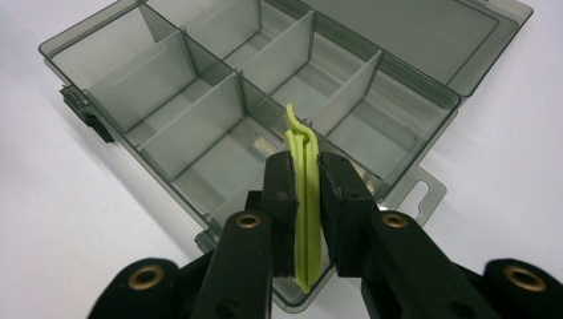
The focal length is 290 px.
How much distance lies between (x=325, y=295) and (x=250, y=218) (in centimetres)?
9.6

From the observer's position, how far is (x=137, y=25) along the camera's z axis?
0.632 ft

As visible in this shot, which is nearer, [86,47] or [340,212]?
[340,212]

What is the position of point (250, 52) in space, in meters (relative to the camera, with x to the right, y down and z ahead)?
(-0.023, -0.079, 0.213)

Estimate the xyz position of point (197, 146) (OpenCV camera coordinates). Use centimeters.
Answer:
(-4.9, -0.7, 16.8)

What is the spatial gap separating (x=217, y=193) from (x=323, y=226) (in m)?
0.09

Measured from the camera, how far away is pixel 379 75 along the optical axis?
0.20m

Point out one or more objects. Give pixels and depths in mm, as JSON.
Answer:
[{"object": "thin lime-green clip", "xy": [304, 200], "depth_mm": 90}]

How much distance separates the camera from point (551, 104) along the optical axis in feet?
0.62

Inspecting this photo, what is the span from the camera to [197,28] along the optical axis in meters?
0.17

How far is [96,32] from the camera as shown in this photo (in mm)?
174

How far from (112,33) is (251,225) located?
18.0 cm

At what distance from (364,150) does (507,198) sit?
8.4 cm

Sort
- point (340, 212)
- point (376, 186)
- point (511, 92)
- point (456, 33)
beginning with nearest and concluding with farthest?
1. point (340, 212)
2. point (376, 186)
3. point (511, 92)
4. point (456, 33)

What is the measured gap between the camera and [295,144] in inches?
3.53

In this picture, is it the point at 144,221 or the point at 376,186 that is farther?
the point at 144,221

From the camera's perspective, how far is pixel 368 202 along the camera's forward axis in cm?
7.0

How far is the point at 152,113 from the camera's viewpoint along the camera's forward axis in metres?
0.19
